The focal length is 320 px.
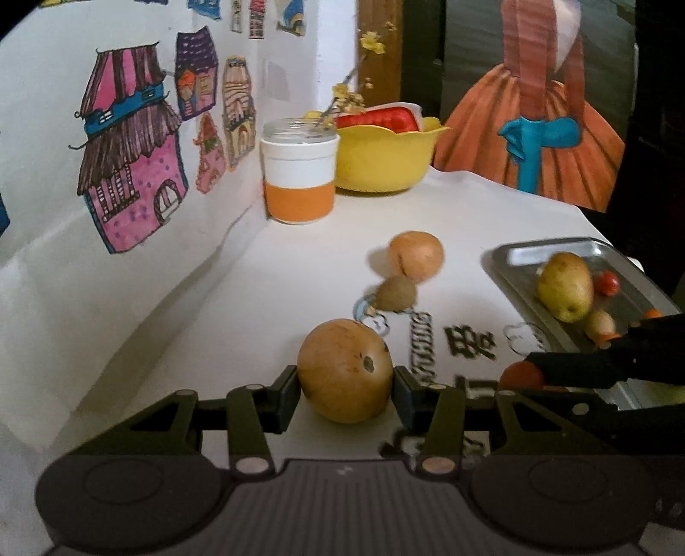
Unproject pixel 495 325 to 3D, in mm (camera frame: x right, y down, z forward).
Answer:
(114, 22, 220)

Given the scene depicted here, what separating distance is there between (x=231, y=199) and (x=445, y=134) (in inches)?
25.43

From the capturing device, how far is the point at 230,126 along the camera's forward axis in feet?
0.73

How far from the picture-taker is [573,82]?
1.700ft

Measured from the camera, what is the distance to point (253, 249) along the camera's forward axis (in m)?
0.29

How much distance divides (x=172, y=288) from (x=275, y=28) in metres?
0.32

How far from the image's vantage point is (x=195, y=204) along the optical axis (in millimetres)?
191

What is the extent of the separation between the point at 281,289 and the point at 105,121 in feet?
0.59

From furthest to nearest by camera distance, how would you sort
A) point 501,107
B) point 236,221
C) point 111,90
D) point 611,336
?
point 501,107
point 236,221
point 611,336
point 111,90

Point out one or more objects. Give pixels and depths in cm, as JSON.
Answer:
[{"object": "large brown-yellow round fruit", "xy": [344, 370], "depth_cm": 13.5}]

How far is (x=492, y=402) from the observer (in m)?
0.09

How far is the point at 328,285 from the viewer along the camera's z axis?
0.834 feet

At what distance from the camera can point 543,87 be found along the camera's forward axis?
0.55m

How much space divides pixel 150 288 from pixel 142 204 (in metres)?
0.05

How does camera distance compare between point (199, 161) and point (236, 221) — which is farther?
point (236, 221)

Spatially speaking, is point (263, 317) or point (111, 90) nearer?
point (111, 90)

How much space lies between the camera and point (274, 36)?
0.875ft

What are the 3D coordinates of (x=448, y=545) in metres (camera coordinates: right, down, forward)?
(0.016, 0.038, 0.035)
